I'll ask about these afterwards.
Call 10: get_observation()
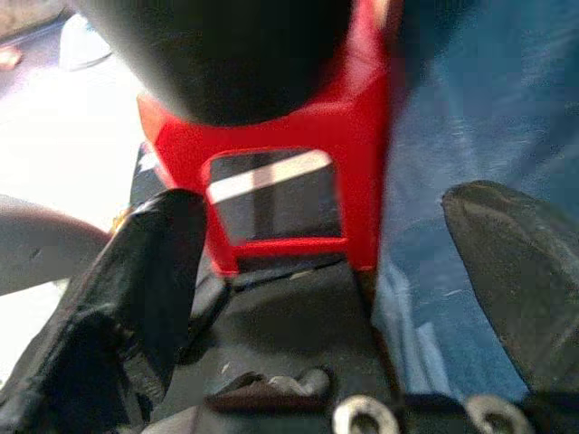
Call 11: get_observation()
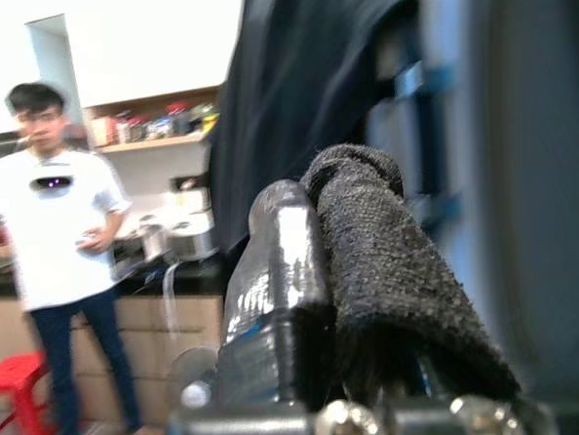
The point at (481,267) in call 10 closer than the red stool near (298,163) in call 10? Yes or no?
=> yes
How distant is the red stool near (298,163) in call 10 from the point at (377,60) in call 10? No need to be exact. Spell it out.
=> forty-seven centimetres
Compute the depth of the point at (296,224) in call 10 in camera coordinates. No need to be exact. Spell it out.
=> seventy-eight centimetres
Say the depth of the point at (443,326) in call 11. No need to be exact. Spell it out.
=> eight centimetres
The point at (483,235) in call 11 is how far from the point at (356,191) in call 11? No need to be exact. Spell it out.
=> twenty-one centimetres
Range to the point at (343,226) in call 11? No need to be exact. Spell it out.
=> six centimetres
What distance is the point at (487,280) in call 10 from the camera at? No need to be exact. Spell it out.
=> eight centimetres
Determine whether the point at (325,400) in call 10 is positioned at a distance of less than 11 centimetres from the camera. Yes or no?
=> yes
